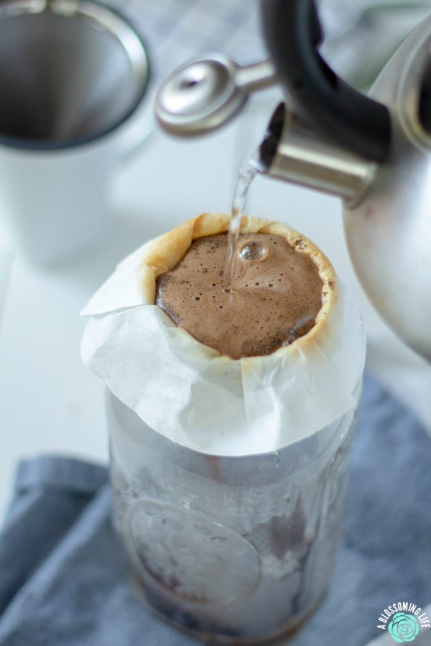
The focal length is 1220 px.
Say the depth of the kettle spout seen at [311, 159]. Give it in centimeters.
Its depth is about 51.1 cm.
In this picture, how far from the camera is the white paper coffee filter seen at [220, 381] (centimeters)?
About 45.5 cm from the camera.
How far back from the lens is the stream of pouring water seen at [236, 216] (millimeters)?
The depth is 491 mm.
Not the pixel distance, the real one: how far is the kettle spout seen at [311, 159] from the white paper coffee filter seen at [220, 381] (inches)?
They're about 4.4 in apart.
